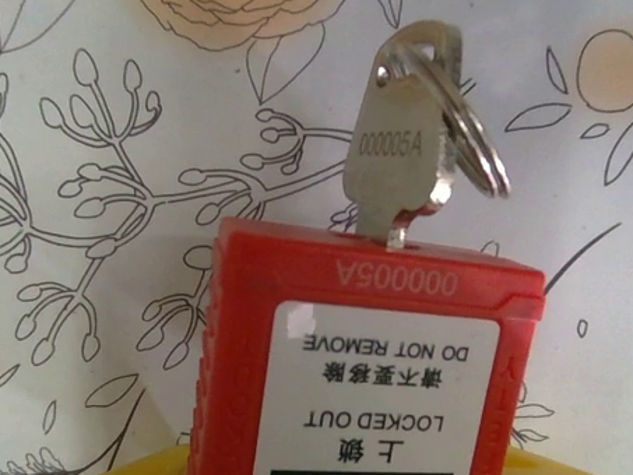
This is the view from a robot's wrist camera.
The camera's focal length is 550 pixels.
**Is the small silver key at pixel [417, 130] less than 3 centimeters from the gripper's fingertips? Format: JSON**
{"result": false}

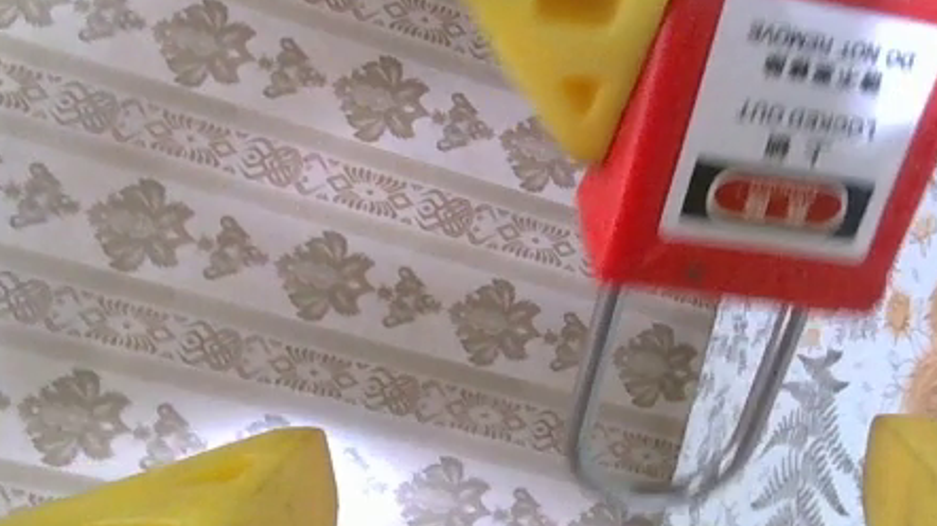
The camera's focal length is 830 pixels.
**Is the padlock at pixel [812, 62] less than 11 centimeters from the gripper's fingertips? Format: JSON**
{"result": true}

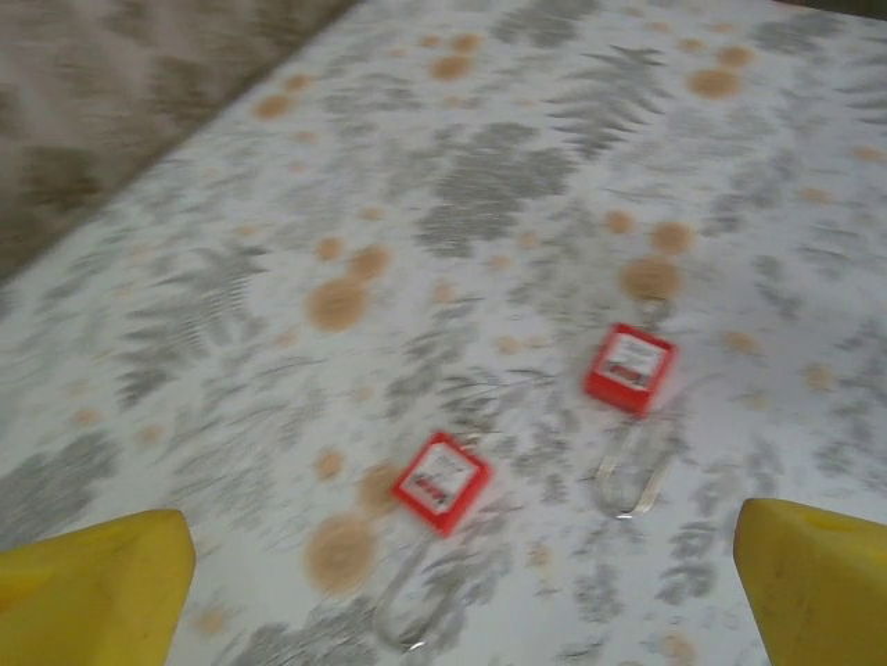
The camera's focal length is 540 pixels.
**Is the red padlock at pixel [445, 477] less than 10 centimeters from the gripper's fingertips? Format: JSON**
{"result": false}

